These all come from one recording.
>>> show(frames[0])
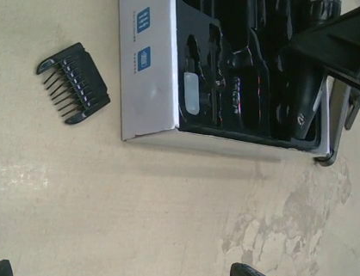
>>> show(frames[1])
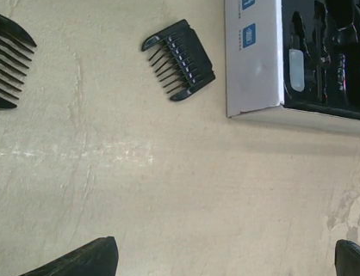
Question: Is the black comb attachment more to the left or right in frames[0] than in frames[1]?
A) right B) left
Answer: B

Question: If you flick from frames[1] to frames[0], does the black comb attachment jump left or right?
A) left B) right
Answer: A

